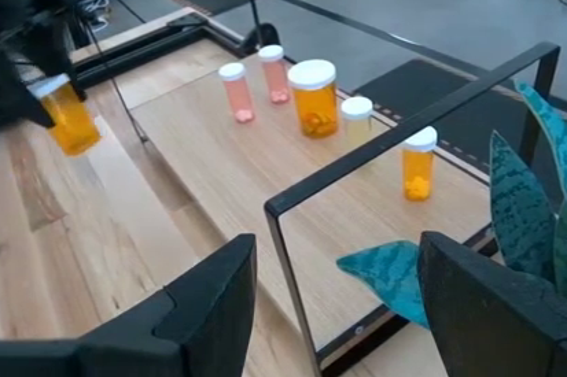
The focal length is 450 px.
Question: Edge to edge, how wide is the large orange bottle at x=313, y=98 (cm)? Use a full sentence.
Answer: Width-wise, the large orange bottle at x=313, y=98 comes in at 3.9 cm.

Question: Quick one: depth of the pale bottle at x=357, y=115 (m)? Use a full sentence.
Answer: The distance from the camera to the pale bottle at x=357, y=115 is 0.381 m.

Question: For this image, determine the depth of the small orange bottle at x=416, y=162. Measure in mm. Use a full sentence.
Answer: Measured from the camera, the small orange bottle at x=416, y=162 is 349 mm away.

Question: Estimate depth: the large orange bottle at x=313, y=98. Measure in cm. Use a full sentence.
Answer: The camera is separated from the large orange bottle at x=313, y=98 by 41.6 cm.

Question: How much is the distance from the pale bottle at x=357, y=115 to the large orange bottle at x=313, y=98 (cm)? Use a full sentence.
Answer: The distance separating the pale bottle at x=357, y=115 and the large orange bottle at x=313, y=98 is roughly 5.5 cm.

